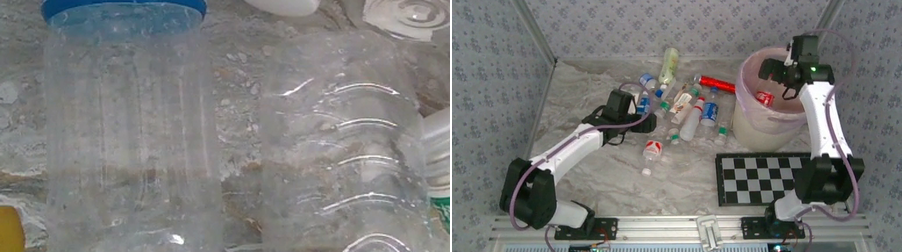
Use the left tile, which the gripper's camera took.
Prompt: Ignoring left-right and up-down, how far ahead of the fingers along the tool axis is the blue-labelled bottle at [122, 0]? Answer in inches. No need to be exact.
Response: approx. 3 in

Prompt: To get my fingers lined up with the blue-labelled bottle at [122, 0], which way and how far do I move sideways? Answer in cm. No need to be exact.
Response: left: 4 cm

